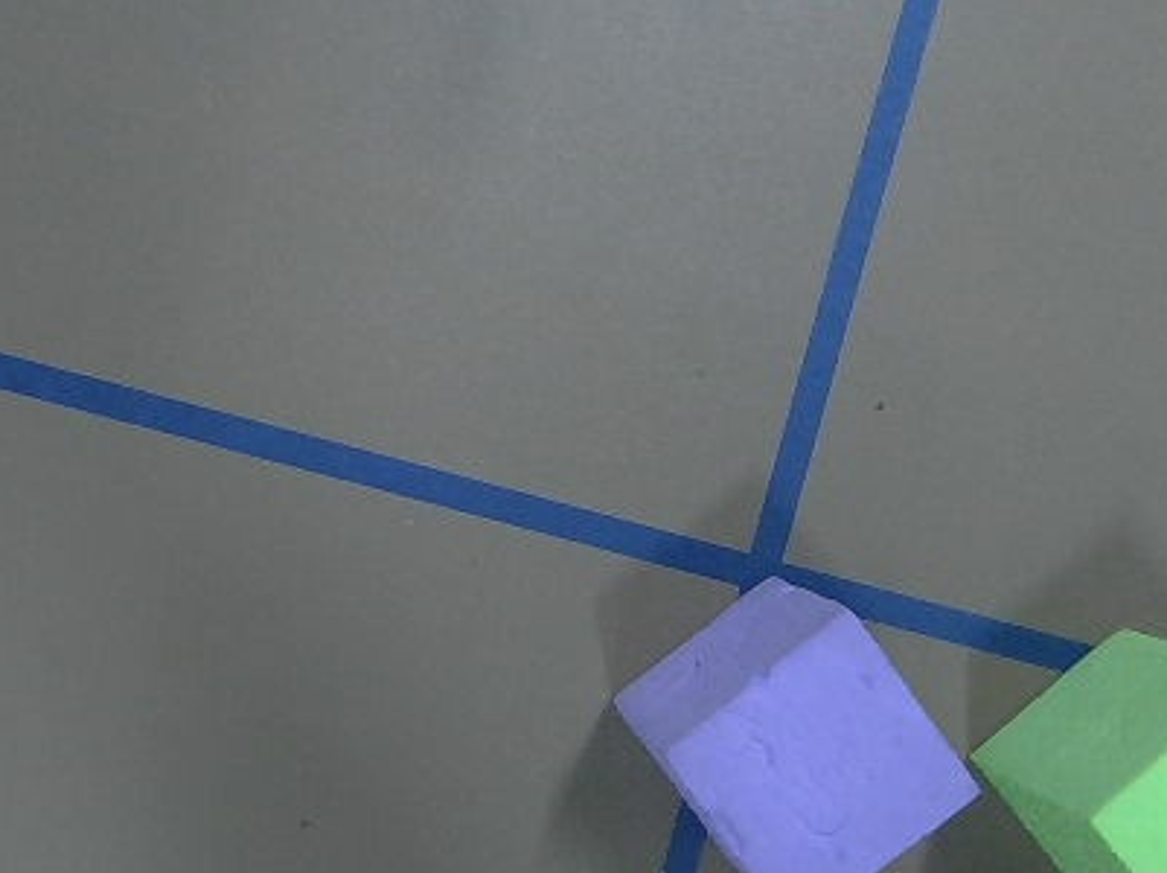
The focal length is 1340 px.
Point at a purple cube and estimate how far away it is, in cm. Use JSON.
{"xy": [781, 717], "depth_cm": 33.5}
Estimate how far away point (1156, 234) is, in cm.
39.8
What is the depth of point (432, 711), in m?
0.39
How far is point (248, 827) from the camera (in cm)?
38.4
